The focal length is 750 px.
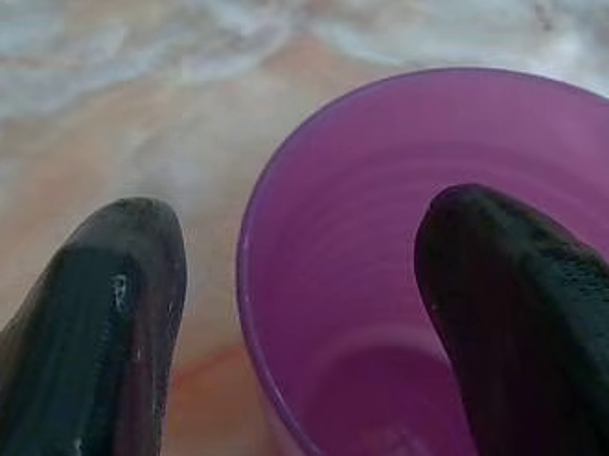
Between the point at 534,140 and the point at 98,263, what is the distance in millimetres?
85

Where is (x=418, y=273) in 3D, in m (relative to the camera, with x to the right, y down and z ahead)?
(0.016, 0.006, 0.109)

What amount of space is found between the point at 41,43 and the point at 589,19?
0.592ft

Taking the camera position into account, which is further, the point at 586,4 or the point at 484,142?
the point at 586,4

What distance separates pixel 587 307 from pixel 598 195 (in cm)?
6.6

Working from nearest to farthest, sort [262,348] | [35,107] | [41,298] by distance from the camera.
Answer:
[41,298], [262,348], [35,107]

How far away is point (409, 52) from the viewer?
236mm

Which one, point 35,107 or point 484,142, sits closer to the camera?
point 484,142

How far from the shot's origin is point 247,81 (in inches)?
8.83

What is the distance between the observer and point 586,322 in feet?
0.228

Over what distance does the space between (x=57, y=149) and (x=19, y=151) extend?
11 mm

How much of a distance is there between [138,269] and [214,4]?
18.5cm

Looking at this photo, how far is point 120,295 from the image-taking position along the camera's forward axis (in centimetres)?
7.0

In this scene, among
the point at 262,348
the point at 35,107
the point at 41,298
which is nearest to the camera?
the point at 41,298

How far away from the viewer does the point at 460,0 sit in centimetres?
25.1

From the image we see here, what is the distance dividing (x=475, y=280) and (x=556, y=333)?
0.064 ft

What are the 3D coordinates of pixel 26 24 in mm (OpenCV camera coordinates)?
(-90, -66, 232)

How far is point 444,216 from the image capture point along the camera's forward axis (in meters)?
0.099

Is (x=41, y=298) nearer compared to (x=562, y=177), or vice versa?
(x=41, y=298)

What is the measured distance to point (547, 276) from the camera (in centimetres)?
7.5

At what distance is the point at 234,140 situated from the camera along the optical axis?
21.2 cm

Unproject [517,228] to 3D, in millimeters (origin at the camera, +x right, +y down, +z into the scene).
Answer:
(23, 0, 84)

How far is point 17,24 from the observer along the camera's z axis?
0.231 meters
